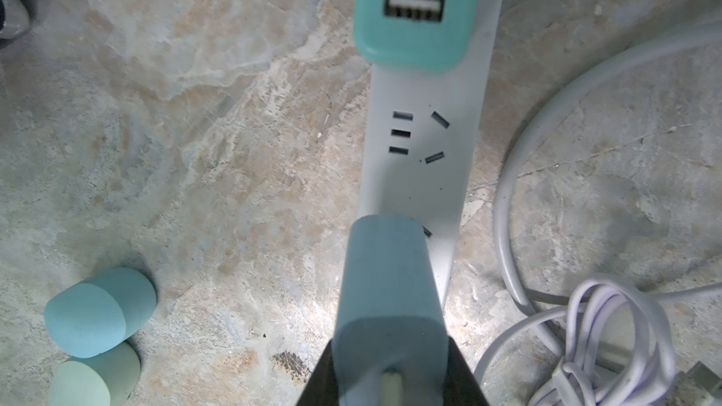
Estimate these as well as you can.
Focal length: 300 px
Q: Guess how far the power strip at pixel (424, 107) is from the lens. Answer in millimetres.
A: It's 113 mm away.
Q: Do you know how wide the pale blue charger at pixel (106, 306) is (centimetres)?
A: My estimate is 3.9 cm.
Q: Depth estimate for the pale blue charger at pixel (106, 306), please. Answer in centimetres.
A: Close to 16.9 cm.
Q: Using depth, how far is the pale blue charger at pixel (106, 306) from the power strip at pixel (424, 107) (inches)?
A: They're about 8.0 in apart.
